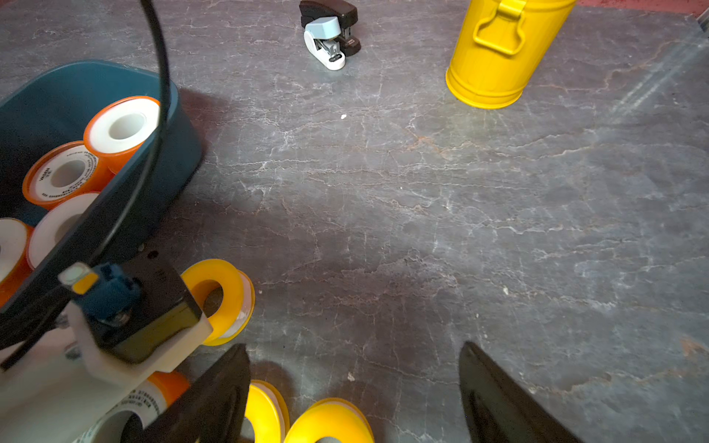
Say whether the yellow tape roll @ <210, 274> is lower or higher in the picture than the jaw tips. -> higher
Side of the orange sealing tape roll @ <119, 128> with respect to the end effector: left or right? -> left
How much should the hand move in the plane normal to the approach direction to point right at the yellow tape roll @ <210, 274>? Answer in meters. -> 0.110 m left; 0.036 m down
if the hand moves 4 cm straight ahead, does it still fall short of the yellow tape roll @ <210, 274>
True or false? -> true
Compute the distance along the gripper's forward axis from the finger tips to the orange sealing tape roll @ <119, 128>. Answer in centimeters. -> around 17.7 cm
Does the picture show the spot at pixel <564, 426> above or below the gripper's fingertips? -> below
